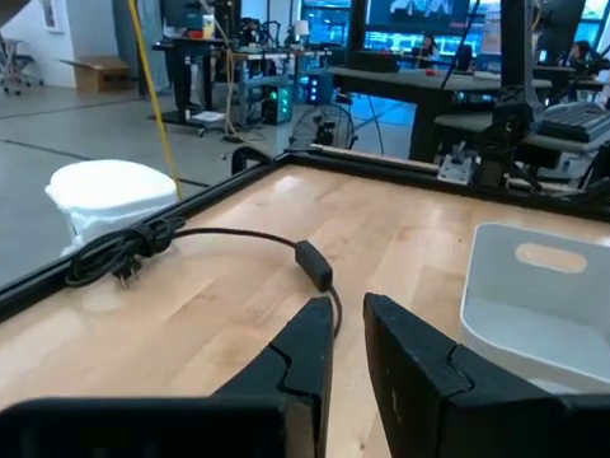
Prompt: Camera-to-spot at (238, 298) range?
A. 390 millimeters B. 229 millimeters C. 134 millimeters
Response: A. 390 millimeters

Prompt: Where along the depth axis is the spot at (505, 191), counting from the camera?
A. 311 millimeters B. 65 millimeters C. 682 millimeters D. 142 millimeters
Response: C. 682 millimeters

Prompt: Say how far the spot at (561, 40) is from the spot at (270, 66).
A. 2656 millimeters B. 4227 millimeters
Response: A. 2656 millimeters

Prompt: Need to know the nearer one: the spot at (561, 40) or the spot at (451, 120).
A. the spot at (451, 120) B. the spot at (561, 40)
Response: A. the spot at (451, 120)

